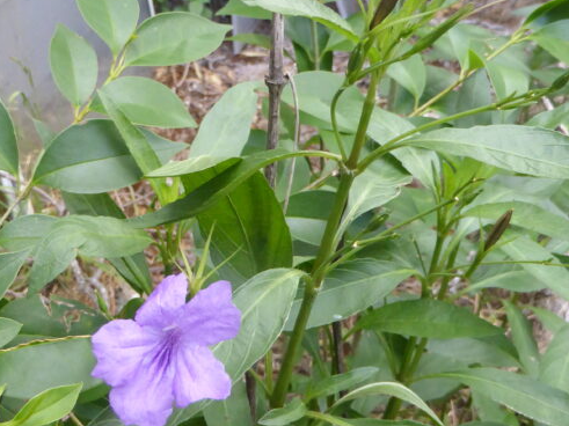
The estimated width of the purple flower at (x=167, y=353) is 2.2 in.
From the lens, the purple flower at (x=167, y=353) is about 13.3 in away.
